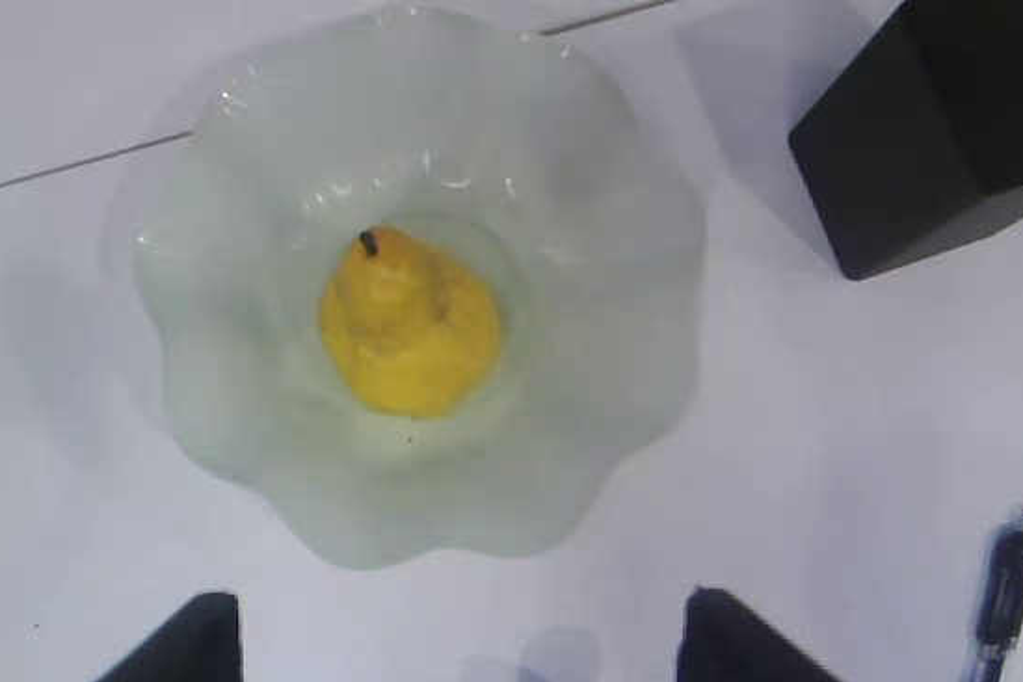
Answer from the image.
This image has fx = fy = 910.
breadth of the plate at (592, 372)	21 centimetres
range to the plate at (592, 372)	38 centimetres
